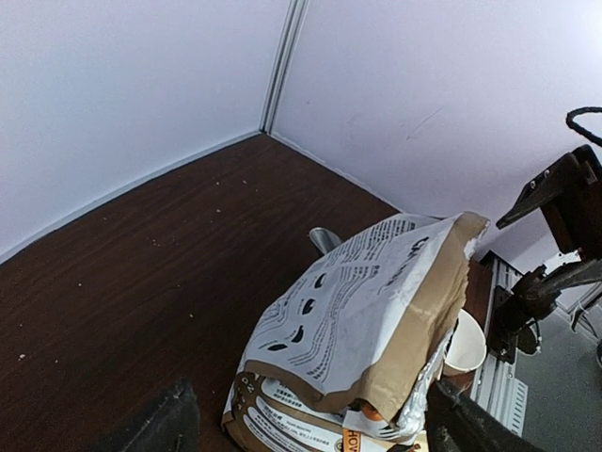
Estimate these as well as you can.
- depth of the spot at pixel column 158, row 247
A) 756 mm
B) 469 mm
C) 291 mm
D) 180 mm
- B)
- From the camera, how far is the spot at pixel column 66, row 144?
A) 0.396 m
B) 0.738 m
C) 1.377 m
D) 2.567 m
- A)
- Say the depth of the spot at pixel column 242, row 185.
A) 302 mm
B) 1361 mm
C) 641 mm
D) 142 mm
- C)
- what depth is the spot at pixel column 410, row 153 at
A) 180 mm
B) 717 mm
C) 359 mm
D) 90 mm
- B)
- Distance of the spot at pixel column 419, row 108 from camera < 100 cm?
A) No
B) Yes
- B)
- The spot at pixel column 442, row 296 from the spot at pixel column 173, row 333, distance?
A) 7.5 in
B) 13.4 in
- B)
